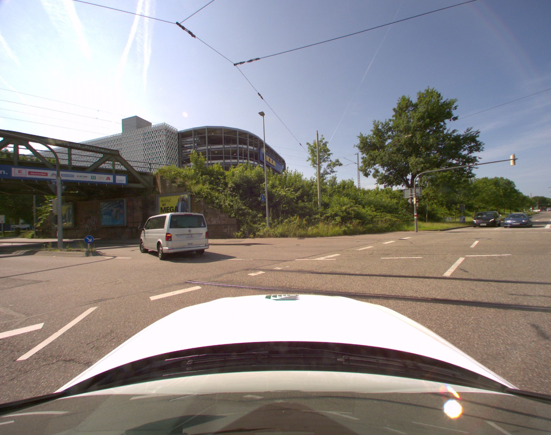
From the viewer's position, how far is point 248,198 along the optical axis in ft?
65.6

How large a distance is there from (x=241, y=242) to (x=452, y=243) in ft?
40.0

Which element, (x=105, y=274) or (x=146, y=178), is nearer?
(x=105, y=274)

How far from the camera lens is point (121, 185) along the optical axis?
63.4 ft

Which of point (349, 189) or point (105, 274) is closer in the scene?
point (105, 274)

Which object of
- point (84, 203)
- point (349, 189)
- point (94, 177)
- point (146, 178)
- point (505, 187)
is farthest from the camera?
point (505, 187)

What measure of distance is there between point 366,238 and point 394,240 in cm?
226

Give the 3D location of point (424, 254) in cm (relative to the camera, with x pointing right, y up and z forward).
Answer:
(553, -142, 787)

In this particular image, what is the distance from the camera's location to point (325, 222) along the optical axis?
59.3 ft

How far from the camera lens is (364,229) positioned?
18.1 metres

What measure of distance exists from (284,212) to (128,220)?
53.3 feet

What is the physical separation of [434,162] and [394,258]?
3068 centimetres

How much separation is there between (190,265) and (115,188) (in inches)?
710

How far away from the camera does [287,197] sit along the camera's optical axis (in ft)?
62.2

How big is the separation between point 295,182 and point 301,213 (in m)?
6.44

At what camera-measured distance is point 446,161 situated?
111ft

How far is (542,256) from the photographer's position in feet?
21.8

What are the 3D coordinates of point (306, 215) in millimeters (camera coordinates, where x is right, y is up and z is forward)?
(2491, 121, 18982)

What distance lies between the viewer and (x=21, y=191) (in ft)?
72.1

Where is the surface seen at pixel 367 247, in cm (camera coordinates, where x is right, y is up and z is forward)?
(431, -154, 1009)

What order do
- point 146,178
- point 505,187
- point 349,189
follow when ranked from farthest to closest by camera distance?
point 505,187
point 349,189
point 146,178

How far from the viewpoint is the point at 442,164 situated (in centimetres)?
3078

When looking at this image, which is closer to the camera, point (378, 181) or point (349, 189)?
point (349, 189)
